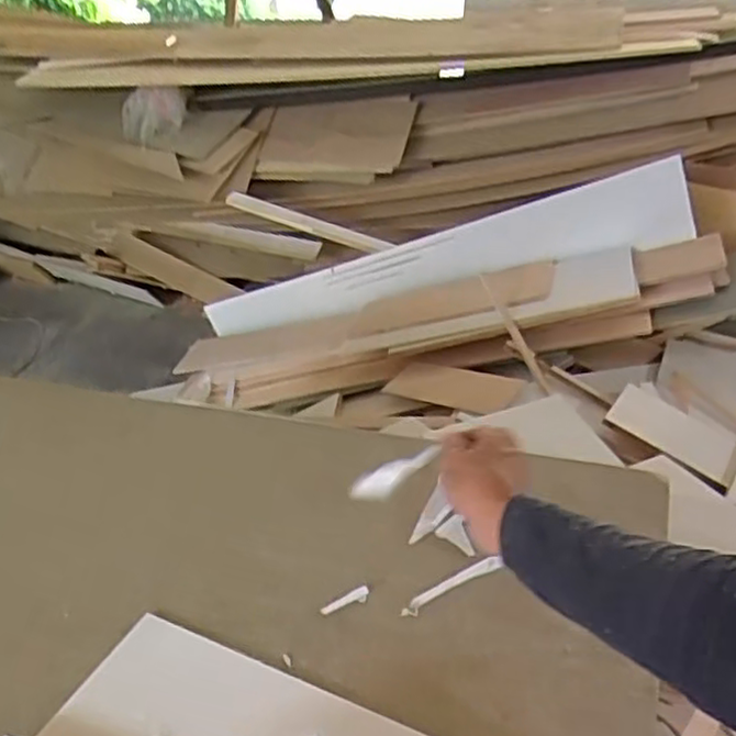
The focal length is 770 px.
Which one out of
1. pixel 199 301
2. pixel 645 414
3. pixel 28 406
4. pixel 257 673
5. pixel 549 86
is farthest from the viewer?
pixel 199 301

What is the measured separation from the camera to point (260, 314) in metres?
2.336

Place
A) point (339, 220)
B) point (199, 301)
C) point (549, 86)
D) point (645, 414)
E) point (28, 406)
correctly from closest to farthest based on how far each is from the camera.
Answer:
1. point (28, 406)
2. point (645, 414)
3. point (549, 86)
4. point (339, 220)
5. point (199, 301)

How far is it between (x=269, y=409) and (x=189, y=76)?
1091 mm

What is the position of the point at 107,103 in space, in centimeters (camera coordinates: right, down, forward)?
(-75.3, -74.9, 239.3)

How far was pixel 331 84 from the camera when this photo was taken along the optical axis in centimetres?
234.2

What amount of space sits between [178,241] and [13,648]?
6.122 feet

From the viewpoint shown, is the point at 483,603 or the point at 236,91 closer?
the point at 483,603

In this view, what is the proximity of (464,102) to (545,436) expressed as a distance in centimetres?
112.6

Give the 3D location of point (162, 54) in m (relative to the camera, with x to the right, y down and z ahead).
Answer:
(-0.613, -0.921, 2.486)

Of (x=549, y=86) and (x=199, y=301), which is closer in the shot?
(x=549, y=86)

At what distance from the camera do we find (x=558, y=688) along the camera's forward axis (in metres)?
0.639

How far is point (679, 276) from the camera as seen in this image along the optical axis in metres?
1.690

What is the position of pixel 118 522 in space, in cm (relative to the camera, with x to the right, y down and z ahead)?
(-27.7, 17.4, 85.1)

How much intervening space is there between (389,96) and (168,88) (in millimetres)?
650

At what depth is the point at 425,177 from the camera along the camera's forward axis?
2298 millimetres

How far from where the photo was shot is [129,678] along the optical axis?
0.683 m

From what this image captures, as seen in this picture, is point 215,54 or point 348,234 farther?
point 215,54

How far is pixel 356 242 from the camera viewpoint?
2221 mm

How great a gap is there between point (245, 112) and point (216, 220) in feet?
1.107

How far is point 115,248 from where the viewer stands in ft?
8.479

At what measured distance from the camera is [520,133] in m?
2.156

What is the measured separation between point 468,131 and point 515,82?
0.558 ft
